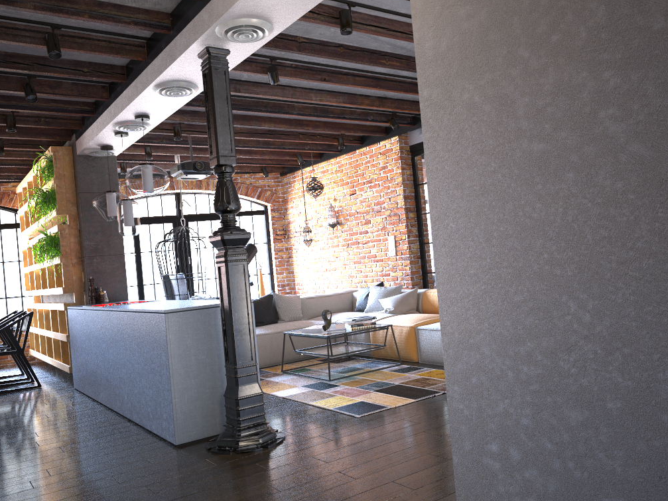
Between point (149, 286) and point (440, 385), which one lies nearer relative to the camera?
point (440, 385)

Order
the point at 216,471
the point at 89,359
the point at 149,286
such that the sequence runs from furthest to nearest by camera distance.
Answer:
the point at 149,286, the point at 89,359, the point at 216,471

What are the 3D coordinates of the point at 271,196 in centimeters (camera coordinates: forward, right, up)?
(973, -103, 90)

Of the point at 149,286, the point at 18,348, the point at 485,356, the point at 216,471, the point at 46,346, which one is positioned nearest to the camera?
the point at 485,356

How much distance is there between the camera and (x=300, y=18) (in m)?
3.77

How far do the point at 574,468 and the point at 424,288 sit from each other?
232 inches

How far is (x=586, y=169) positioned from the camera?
1.52 metres

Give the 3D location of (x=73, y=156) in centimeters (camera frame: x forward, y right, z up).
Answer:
(626, -276, 100)

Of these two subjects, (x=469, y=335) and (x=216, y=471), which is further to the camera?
(x=216, y=471)

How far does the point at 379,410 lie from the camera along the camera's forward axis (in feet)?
13.1

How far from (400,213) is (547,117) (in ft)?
19.3

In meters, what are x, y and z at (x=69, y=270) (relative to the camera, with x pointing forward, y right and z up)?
(6.20, -2.78, -0.21)

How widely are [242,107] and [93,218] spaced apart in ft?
6.58

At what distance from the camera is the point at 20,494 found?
2.99m

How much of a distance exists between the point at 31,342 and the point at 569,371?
8.51m

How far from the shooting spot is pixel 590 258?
5.00ft

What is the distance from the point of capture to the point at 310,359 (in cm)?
656

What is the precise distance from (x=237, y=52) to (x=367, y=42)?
130 cm

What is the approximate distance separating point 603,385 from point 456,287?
0.55 m

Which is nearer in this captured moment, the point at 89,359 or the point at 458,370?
the point at 458,370

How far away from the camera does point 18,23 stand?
3753 millimetres

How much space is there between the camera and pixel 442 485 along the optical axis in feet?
8.58

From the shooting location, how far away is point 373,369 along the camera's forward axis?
5.37 metres
